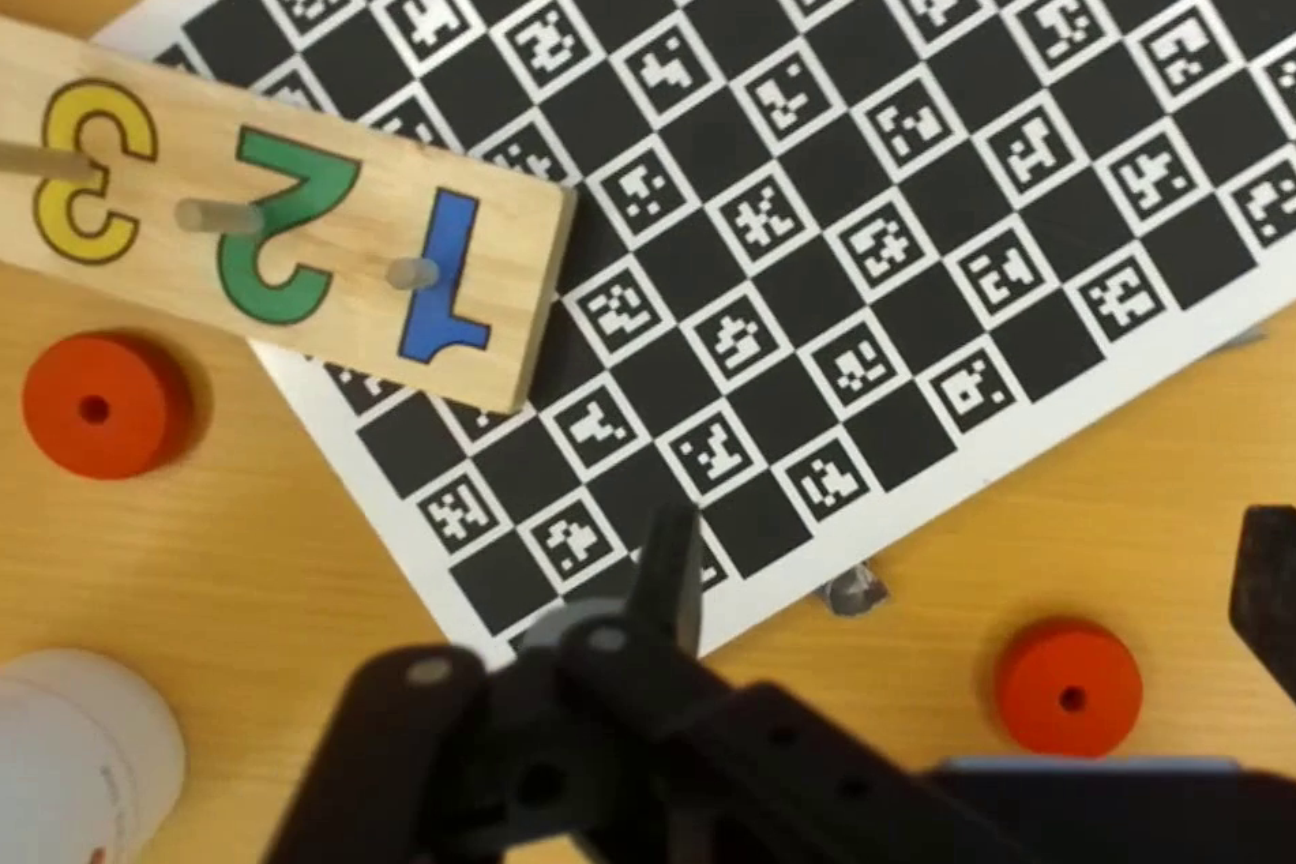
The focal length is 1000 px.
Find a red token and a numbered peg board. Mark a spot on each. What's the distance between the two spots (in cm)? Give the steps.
Red token: at (104, 386), depth: about 24.2 cm
Numbered peg board: at (371, 199), depth: about 22.0 cm
Difference in the image plane: about 8.4 cm
Depth difference = 24.2 - 22.0 = 2.2 cm
Distance = sqrt(difference in the image plane^2 + depth difference^2) = sqrt(8.4^2 + 2.2^2) = 8.7 cm
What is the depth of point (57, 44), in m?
0.220
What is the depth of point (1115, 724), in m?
0.256
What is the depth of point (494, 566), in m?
0.242
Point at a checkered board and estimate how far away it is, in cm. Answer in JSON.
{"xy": [976, 145], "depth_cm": 22.8}
